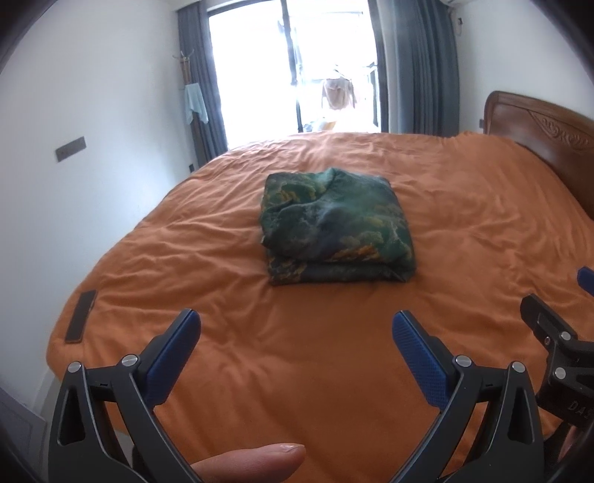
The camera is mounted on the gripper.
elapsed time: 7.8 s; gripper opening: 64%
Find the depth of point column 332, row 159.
About 0.9 metres.
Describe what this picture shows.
A bedroom with a large bed covered in orange bedding, a folded dark green patterned cloth on top, a bright window behind it, and black gripper fingers with blue pads in the foreground.
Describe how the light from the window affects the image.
The window is bright and overexposed, washing out much of the view outside.
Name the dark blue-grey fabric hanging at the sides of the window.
Curtains
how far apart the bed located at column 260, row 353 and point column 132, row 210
About 1.8 metres.
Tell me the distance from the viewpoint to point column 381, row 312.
About 0.3 metres.
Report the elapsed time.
The elapsed time is 7.8 s.
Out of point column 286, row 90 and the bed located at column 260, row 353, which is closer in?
The bed located at column 260, row 353.
